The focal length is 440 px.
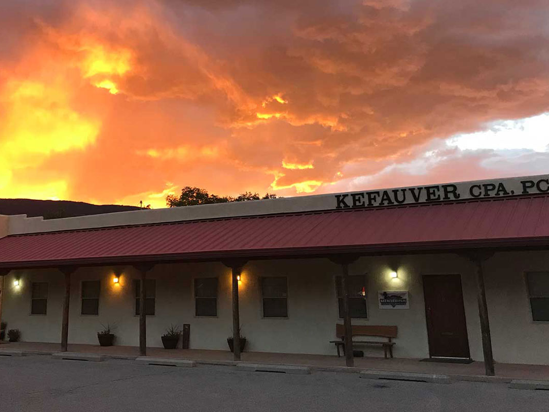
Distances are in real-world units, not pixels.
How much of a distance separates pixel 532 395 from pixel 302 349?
22.4 ft

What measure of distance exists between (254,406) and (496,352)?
24.0ft

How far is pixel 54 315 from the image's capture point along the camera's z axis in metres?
18.0

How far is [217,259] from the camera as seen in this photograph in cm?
1288

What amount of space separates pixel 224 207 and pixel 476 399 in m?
10.6

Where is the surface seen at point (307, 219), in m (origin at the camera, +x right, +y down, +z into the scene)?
(1.09, 0.45, 14.43)

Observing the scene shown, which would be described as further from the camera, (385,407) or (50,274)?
(50,274)

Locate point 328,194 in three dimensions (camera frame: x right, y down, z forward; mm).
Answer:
(1811, -371, 15045)

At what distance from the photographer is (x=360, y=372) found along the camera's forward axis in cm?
1085

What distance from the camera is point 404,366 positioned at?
37.5 ft

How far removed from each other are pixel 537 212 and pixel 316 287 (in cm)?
649

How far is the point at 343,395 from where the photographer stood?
875 centimetres

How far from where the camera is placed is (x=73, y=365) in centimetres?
1281

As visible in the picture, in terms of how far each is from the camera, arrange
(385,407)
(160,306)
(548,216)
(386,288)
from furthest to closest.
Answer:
(160,306) → (386,288) → (548,216) → (385,407)

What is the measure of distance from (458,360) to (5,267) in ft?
50.3

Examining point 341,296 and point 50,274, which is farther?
point 50,274

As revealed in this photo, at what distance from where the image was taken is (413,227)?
11.9 m

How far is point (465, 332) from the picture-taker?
1228cm

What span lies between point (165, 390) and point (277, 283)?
235 inches

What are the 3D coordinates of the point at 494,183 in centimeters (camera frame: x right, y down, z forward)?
(642, -67, 1302)

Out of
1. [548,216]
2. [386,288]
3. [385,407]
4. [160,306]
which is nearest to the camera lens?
[385,407]

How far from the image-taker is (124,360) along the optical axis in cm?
1363

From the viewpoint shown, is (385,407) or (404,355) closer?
(385,407)
